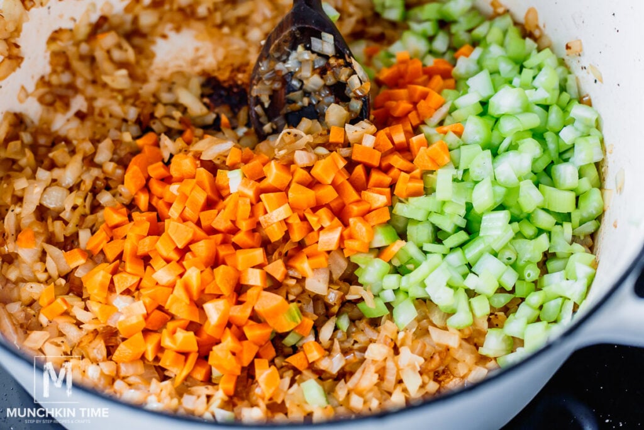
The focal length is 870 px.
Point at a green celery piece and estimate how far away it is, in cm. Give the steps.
Pixel: (461, 311)
Edges: (460, 328), (462, 289)
Apparent size = √((462 - 460)² + (328 - 289)²) = 39 px
Actual size ≈ 1.5 cm
Depth = focal length · actual size / apparent size = 870 · 1.5 / 39 = 33.5 cm
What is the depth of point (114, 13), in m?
0.394
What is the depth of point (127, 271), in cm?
33.6
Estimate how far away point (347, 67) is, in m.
0.375
